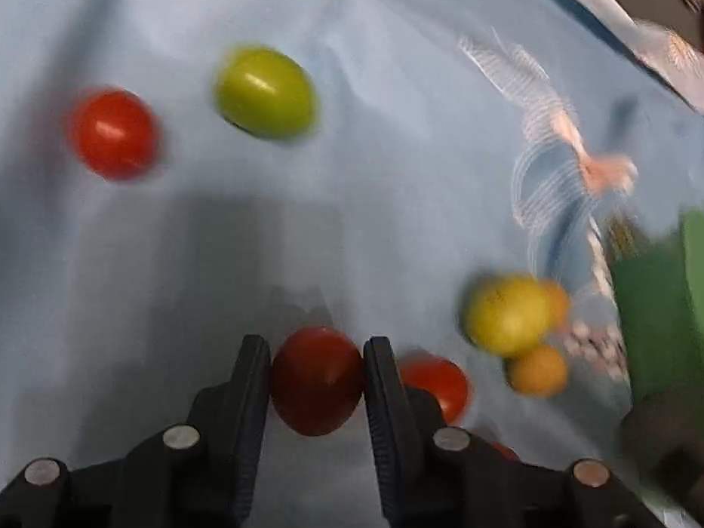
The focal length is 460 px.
Query: I'm about to grab the green fruit at pixel column 266, row 93. How wide is it?
Result: 4.3 centimetres.
Query: Can you tell how far the green bowl at pixel column 699, row 345 is from the camera?
Result: 15.5 centimetres.
Query: Work out whether the lone red tomato at pixel column 112, row 131 or the yellow-green fruit at pixel column 505, row 313 is the more distant one.
Result: The yellow-green fruit.
Query: Please tell me the depth of the green fruit at pixel column 266, row 93 as seen from the camera.
Result: 16.8 centimetres.
Query: Quick check: how far is the yellow-green fruit at pixel column 505, row 313 from the green fruit at pixel column 266, row 93?
Result: 12.9 centimetres.
Query: Depth reading at the blue floral cloth at pixel column 19, row 271?
Result: 11.3 centimetres.
